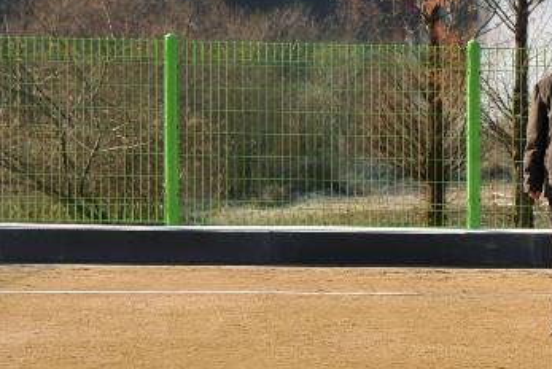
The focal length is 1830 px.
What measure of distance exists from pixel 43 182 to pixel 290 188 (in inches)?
92.9

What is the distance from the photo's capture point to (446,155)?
56.8ft

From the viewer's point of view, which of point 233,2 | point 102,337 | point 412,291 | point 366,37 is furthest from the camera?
point 233,2

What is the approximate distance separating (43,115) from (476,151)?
13.7 feet

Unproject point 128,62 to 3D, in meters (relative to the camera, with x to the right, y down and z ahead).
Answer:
(-1.40, -1.15, 17.42)

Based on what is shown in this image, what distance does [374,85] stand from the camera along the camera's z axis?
678 inches

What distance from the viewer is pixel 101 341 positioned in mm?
12231

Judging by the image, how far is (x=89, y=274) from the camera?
15.8 metres

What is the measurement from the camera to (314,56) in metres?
17.0

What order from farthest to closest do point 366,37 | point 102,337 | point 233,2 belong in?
point 233,2, point 366,37, point 102,337

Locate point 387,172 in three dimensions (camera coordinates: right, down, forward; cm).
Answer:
(106, -11, 1736)

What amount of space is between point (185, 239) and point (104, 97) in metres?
1.96

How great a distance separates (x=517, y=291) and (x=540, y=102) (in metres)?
2.75

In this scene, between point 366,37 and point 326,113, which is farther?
point 366,37

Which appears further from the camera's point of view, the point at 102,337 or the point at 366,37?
the point at 366,37

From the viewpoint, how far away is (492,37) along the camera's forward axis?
42.3 m

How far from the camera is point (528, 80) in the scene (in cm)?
1735

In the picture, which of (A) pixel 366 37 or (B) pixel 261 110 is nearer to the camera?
(B) pixel 261 110

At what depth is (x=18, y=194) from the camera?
17.4 m

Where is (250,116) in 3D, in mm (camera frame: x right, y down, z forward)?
(-236, -631, 17113)

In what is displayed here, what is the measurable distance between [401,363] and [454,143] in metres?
6.32

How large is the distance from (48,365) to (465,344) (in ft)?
8.93

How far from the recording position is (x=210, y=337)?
40.5ft
